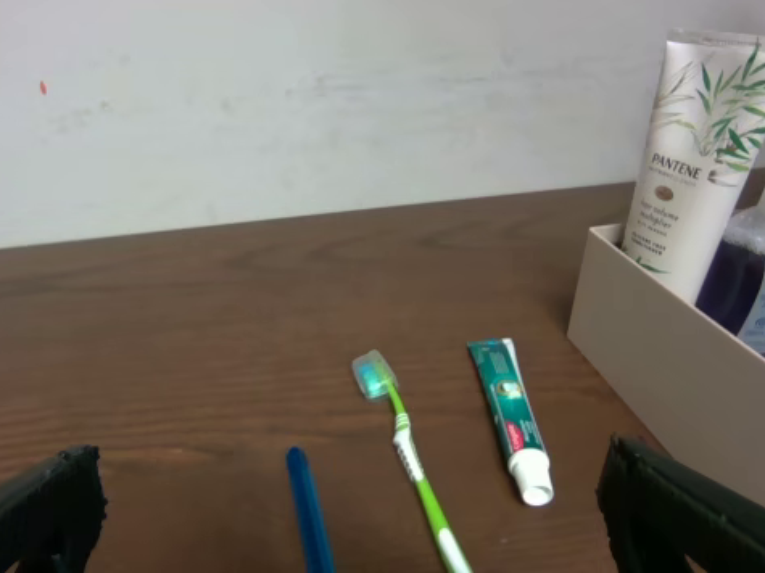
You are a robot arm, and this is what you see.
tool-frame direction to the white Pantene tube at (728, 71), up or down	Up
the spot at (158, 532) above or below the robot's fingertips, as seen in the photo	Below
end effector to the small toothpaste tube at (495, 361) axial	0.226 meters
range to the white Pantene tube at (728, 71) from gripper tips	0.290 meters
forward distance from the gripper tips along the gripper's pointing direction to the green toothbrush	0.228 meters
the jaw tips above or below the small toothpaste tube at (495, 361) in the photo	Below
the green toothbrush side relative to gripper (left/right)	Right
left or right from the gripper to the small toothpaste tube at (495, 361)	Right
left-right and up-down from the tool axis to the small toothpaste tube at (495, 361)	Right by 0.105 meters; down by 0.132 meters
